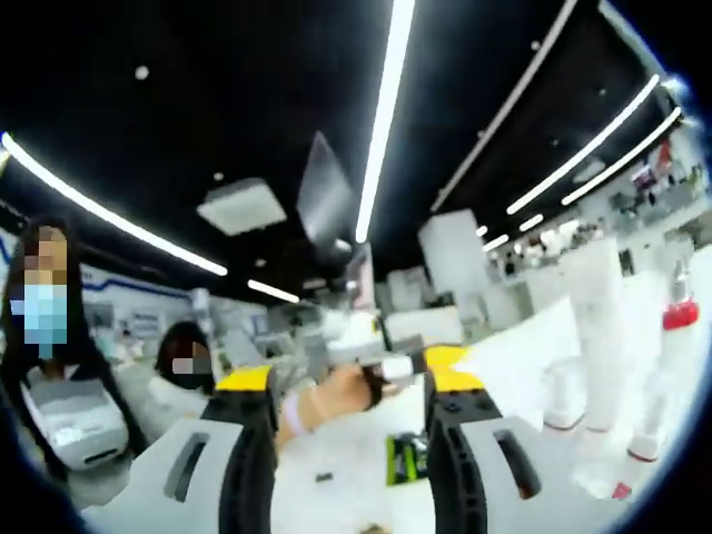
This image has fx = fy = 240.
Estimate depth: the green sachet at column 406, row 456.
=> It's about 210 mm away.
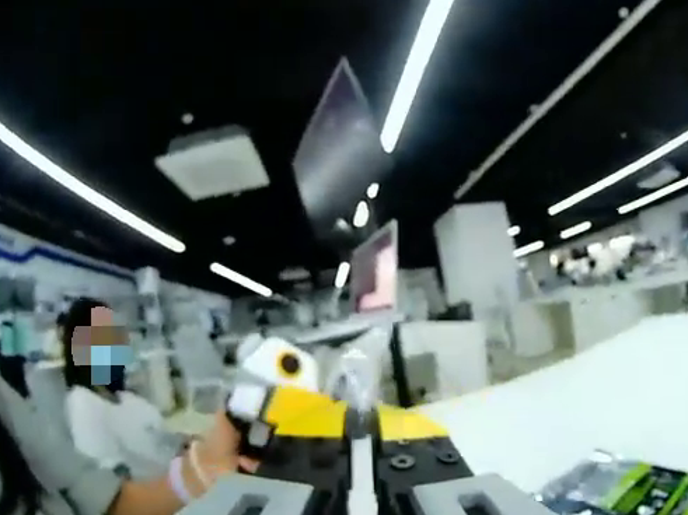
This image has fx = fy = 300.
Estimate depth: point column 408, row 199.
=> It's about 4416 mm away.
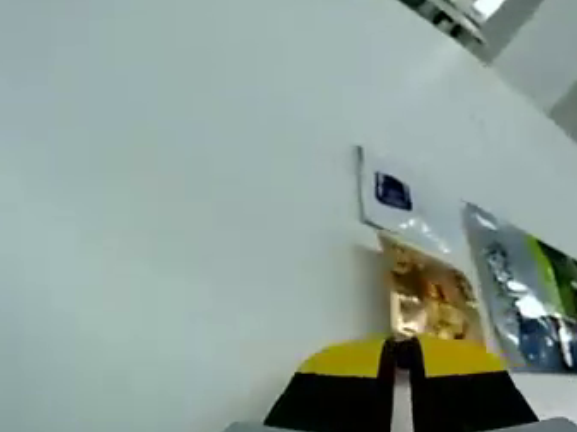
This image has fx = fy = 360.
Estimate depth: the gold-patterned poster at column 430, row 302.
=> It's about 142 mm away.
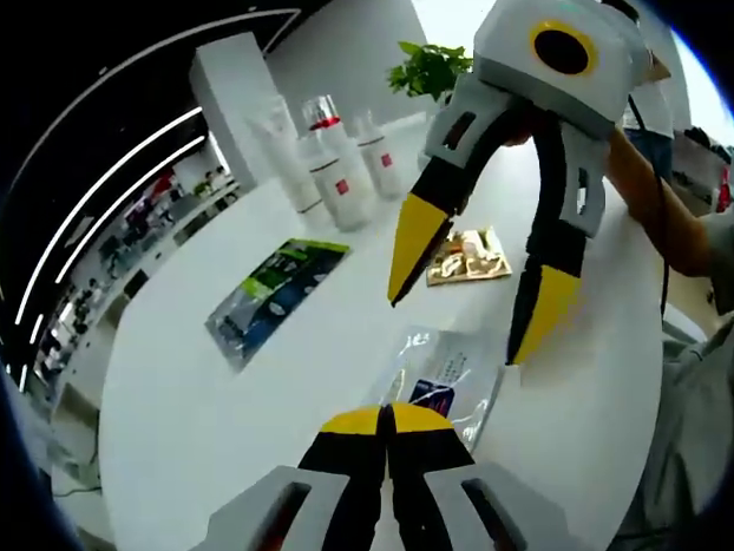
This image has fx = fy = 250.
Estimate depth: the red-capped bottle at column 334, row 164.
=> It's about 244 mm away.
